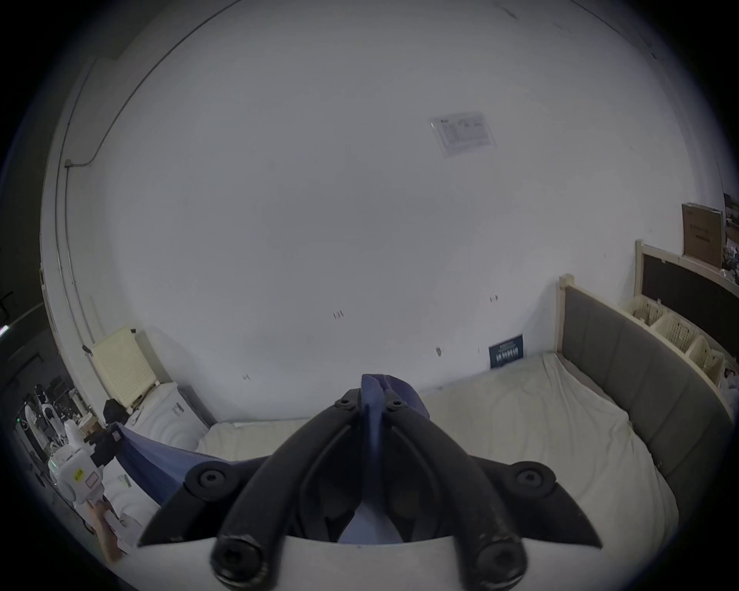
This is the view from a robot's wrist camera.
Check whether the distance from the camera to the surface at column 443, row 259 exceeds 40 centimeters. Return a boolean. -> True
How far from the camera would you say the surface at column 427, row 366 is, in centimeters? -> Its depth is about 89.3 centimeters.
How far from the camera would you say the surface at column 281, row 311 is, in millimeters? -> Roughly 866 millimeters from the viewpoint.
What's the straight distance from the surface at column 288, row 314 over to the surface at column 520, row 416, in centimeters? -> Best guess: 97.3 centimeters.
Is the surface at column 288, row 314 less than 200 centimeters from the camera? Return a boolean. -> True
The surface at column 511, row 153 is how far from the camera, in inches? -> I'd estimate 23.4 inches.
